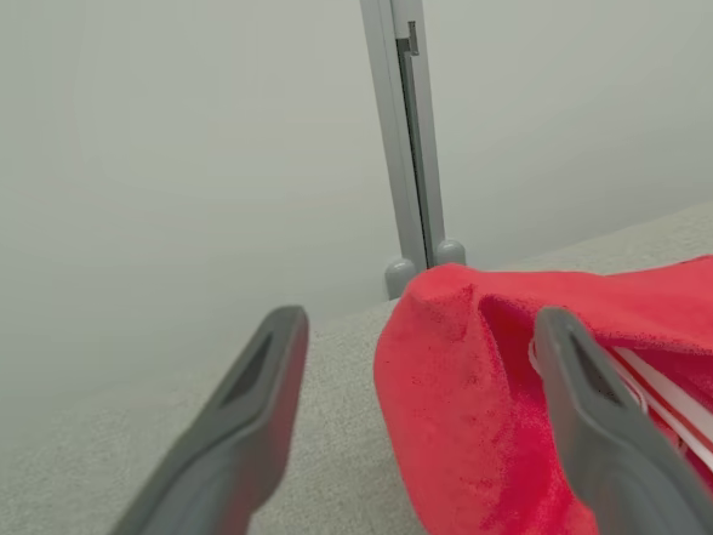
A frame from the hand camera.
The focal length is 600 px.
Question: closest to cam between point (x=690, y=43) and point (x=118, y=438)?
Answer: point (x=118, y=438)

Question: What's the as-the-crow-flies distance from point (x=690, y=43) to point (x=85, y=29), in centimetres? A rough figure will do.
Answer: 66

Question: Depth estimate for point (x=540, y=107), please. (in centimetres) A rough figure will do.
Answer: 68

Question: camera to point (x=38, y=185) distance pls
(in centimetres) A rough figure will do.
Answer: 60

